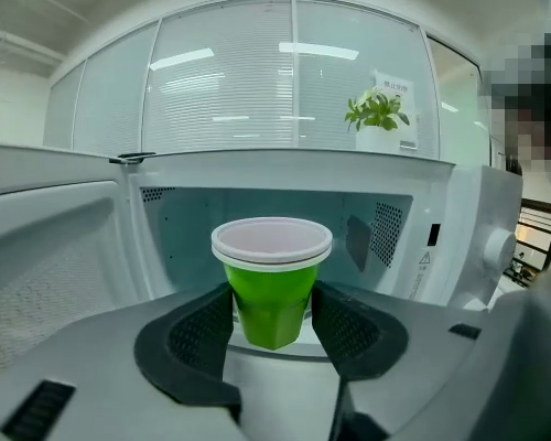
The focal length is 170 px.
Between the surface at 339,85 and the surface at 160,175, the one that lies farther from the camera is the surface at 339,85.
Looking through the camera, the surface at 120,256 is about 14.8 cm away.
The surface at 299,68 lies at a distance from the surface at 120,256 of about 127.2 cm.
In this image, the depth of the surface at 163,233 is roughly 20.3 cm.
